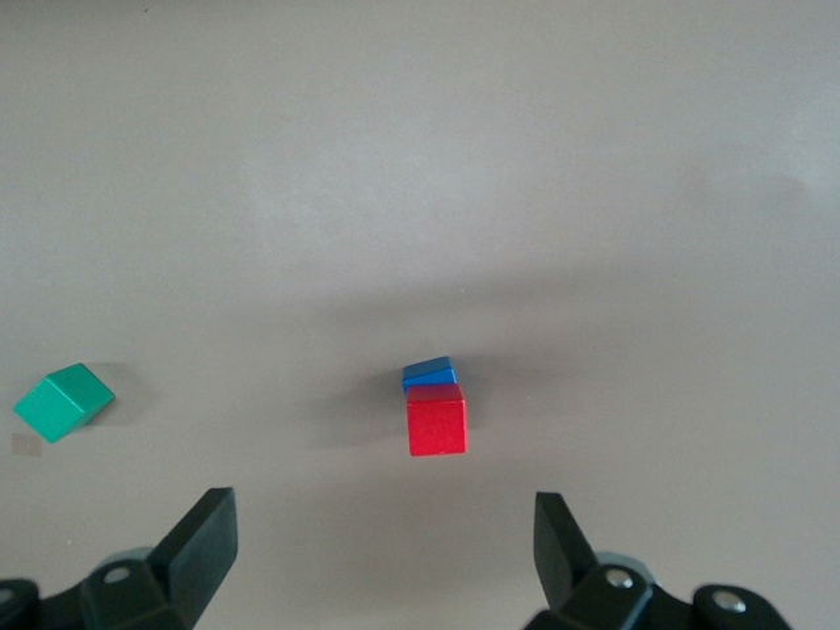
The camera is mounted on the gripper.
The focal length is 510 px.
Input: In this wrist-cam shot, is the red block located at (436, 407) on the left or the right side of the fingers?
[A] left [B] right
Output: B
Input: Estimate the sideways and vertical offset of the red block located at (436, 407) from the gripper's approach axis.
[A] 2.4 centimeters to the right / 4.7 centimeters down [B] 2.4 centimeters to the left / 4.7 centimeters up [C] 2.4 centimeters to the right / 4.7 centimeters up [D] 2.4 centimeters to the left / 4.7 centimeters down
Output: A
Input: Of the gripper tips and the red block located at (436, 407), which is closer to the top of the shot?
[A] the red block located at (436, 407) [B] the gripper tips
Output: A
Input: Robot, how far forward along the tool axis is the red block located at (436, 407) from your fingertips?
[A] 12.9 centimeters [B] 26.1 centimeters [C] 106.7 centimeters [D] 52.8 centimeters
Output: B
